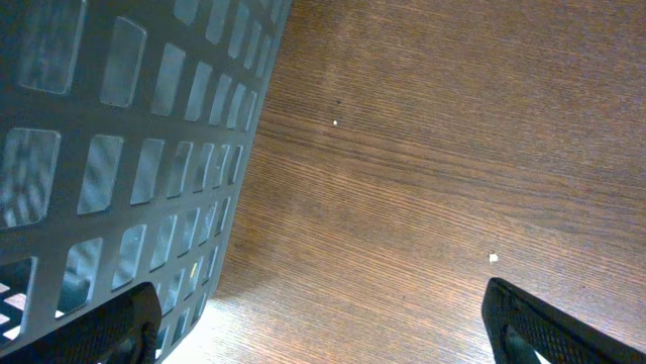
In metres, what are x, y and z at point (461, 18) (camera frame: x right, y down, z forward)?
(0.100, -0.120, 0.237)

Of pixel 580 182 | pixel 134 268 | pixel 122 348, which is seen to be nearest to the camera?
pixel 122 348

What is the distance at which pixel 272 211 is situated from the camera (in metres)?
0.276

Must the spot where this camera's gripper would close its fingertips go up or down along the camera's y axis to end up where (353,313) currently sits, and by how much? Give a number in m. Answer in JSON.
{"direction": "down", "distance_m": 0.072}

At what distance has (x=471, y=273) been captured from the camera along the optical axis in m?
0.242

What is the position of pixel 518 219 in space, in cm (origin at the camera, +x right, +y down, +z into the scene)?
(13.9, 2.6, 23.4)

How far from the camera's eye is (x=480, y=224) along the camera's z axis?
0.786 feet

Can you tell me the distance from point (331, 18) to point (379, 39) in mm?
42

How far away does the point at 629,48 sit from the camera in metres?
0.215

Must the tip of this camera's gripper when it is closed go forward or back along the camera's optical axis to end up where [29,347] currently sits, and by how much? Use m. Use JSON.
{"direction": "back", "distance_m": 0.034}

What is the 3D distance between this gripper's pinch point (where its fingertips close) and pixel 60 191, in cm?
8.4

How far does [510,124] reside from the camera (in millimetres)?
233

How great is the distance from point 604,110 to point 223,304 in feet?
1.073

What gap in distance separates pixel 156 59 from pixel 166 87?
0.012 meters

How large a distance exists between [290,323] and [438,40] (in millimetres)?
253

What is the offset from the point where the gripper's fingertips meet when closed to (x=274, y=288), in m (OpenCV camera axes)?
(-0.042, 0.056, 0.183)

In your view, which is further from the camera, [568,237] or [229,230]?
[229,230]

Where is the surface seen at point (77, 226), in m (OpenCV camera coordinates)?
(-0.081, 0.014, 0.106)

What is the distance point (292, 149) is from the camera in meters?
0.270

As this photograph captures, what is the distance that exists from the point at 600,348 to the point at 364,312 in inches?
8.38

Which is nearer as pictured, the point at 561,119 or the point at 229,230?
the point at 561,119

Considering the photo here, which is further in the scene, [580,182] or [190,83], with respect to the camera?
[580,182]

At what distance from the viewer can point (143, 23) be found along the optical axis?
110mm

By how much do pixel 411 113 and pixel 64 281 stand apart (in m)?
0.224

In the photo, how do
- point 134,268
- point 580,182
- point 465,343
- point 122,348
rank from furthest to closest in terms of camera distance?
point 465,343 → point 580,182 → point 134,268 → point 122,348

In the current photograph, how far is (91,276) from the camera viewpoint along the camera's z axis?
11.8 cm

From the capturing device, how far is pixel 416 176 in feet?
0.815
